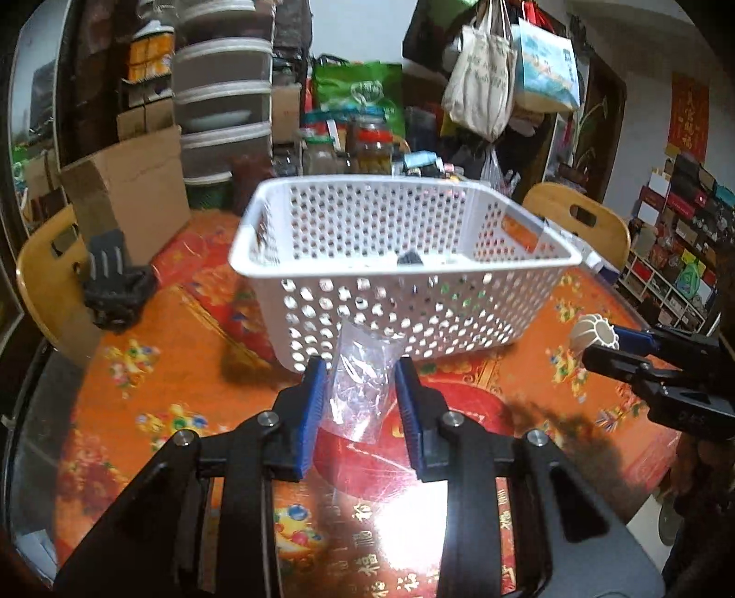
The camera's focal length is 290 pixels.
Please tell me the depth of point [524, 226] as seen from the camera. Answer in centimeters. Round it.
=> 29cm.
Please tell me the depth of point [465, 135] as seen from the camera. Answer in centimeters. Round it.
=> 98cm.
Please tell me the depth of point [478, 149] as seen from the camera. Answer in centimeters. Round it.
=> 92cm.
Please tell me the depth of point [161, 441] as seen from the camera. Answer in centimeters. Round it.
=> 17cm.
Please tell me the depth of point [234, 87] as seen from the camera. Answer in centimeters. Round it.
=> 40cm.
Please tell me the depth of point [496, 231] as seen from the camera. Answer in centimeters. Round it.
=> 34cm.
